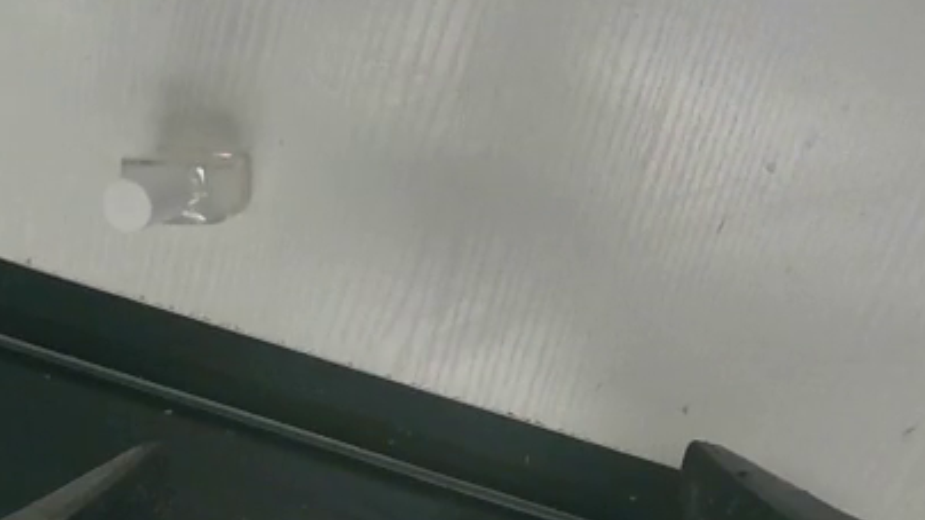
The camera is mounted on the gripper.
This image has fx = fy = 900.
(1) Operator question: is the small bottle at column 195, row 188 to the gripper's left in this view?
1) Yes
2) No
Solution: 1
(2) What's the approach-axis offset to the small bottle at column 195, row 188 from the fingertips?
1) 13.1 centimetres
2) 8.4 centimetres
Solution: 1
